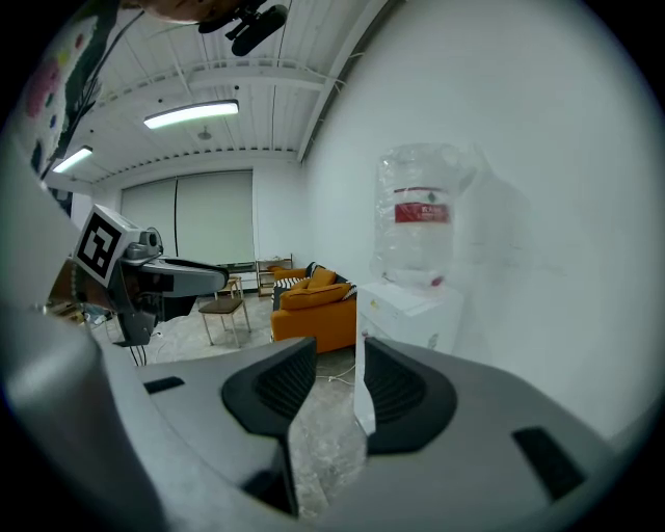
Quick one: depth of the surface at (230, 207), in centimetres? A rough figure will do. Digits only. 267
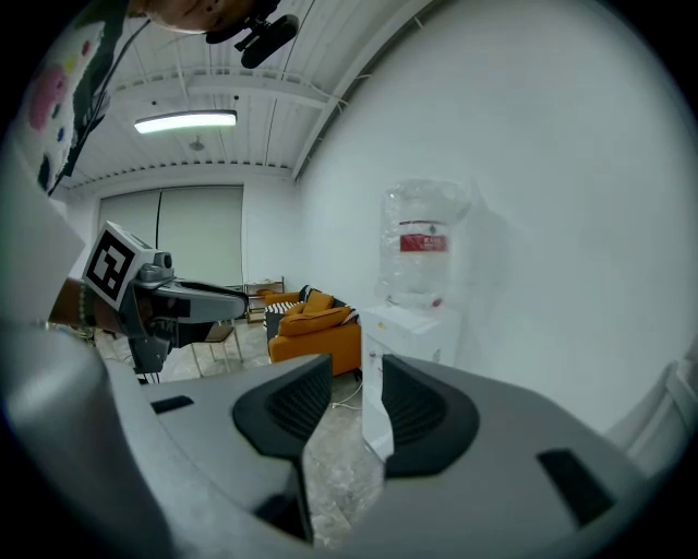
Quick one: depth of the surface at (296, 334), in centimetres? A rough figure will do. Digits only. 102
